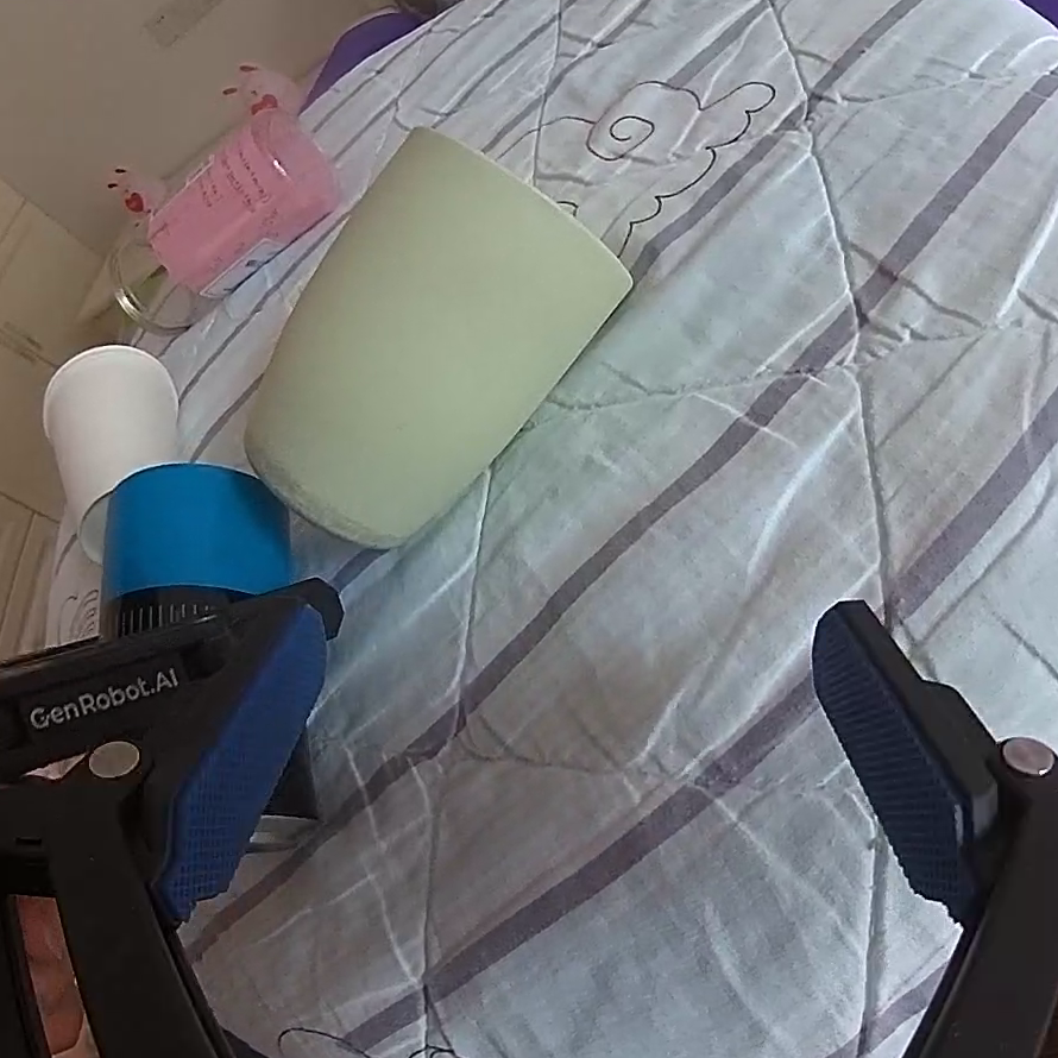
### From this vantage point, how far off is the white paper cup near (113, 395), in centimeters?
I'd estimate 29.1 centimeters.

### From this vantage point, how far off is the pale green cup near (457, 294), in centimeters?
I'd estimate 17.6 centimeters.

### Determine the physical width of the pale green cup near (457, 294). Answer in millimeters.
I'd estimate 72 millimeters.

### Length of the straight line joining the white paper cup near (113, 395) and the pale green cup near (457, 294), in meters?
Close to 0.216 meters.

